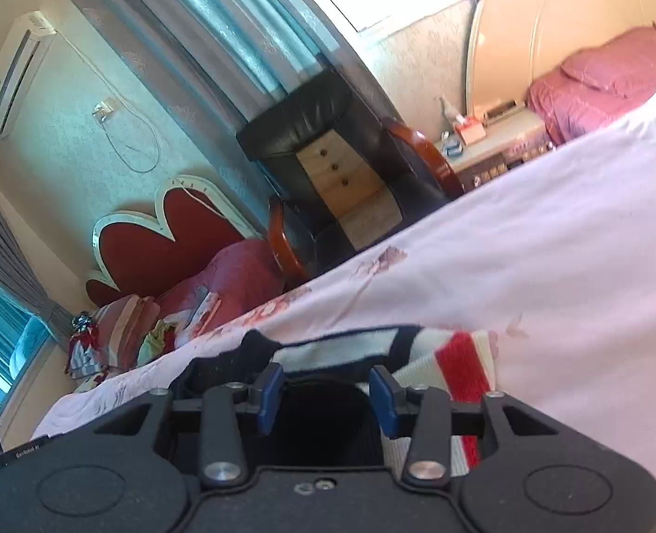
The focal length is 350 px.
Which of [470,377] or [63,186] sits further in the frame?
[63,186]

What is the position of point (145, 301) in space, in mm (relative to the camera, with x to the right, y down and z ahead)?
(-1003, 178, 1712)

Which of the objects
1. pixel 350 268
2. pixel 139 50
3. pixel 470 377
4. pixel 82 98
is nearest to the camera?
pixel 470 377

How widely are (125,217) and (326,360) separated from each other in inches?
73.80

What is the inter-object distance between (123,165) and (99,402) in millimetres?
1493

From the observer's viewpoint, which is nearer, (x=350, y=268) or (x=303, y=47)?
(x=350, y=268)

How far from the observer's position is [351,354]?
8.34 inches

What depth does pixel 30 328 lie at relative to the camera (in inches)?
75.06

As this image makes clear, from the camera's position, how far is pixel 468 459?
0.10 m

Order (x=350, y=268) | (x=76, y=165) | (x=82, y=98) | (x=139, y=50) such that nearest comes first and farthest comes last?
(x=350, y=268), (x=139, y=50), (x=82, y=98), (x=76, y=165)

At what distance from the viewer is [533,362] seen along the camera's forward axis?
0.14 metres

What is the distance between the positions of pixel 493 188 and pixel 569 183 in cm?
6.4

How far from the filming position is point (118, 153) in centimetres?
152.0

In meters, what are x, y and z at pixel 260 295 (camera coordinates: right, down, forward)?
(-0.291, 0.122, 1.456)

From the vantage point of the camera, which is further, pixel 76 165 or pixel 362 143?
pixel 76 165

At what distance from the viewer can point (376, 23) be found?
1131 mm

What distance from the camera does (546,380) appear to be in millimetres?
125

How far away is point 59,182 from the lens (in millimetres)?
1640

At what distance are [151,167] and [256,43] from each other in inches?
33.24

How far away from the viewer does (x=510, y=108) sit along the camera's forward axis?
1.18 meters

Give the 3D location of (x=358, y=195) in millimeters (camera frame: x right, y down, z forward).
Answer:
(110, -258, 1229)

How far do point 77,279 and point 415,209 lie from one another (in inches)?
94.82

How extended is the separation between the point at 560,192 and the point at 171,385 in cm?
41.0
